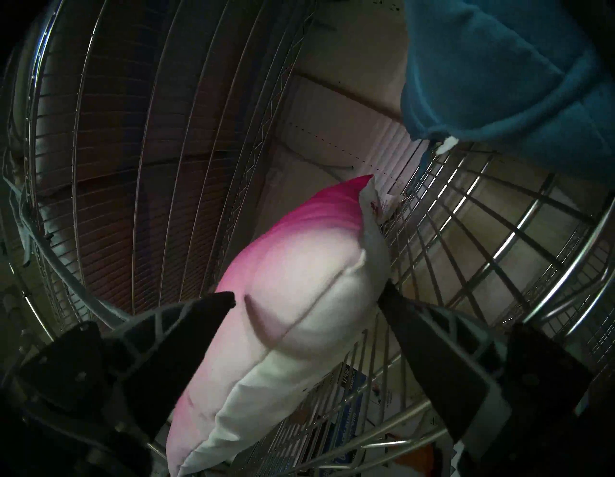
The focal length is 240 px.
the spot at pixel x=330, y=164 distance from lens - 0.66 m
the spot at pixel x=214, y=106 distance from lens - 0.38 m
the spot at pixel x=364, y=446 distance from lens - 0.12 m
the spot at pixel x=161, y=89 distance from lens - 0.27 m
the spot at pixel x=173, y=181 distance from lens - 0.39 m
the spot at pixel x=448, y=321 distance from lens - 0.08 m
